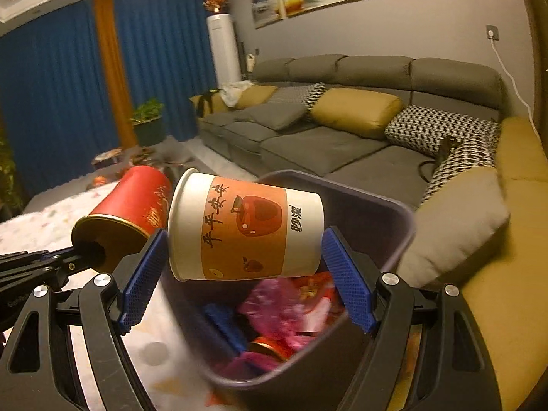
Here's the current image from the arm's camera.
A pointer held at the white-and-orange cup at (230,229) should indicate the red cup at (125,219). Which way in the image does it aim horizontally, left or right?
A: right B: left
B
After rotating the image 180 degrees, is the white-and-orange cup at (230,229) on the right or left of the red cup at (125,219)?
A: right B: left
B
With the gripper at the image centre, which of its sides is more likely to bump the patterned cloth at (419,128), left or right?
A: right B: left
A
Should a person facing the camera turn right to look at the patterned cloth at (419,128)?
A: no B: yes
A
